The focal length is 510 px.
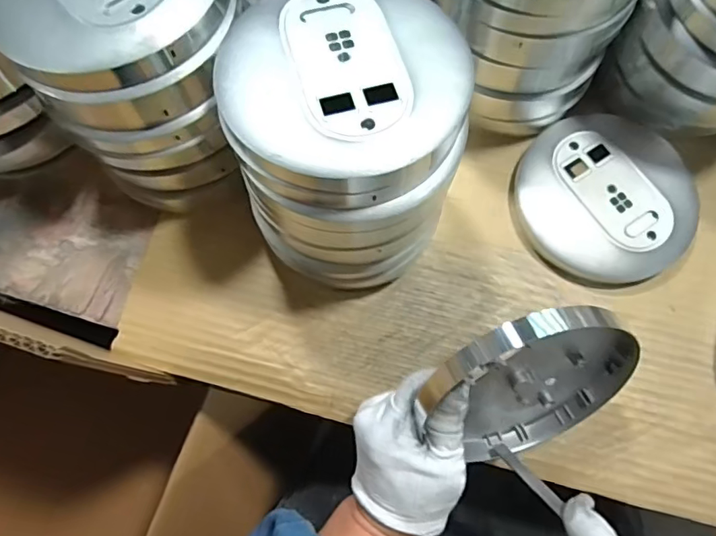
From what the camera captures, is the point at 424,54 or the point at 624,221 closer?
the point at 424,54

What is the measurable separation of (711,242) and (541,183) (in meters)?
0.14

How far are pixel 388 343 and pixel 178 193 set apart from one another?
0.20m

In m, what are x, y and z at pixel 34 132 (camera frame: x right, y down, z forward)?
(-0.232, -0.097, 0.373)

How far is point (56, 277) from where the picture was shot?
1.326ft

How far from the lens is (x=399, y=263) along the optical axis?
1.204 ft

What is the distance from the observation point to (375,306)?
0.39 metres

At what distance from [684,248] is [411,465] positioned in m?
0.26

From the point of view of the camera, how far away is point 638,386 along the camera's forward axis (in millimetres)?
367

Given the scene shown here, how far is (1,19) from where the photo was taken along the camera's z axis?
0.28 meters

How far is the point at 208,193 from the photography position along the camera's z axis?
405 millimetres

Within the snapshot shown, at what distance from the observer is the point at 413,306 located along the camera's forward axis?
0.39 metres

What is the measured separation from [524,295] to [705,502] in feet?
0.59

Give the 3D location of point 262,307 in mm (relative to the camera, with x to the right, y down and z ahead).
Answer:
(-72, 29, 389)

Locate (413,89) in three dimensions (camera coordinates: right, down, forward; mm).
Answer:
(28, -90, 257)

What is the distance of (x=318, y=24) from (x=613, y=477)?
13.69 inches

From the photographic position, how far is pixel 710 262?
15.18 inches

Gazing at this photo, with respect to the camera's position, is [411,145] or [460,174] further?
[460,174]

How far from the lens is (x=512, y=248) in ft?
1.29

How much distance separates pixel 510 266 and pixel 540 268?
22 mm

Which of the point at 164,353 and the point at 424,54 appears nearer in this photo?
the point at 424,54
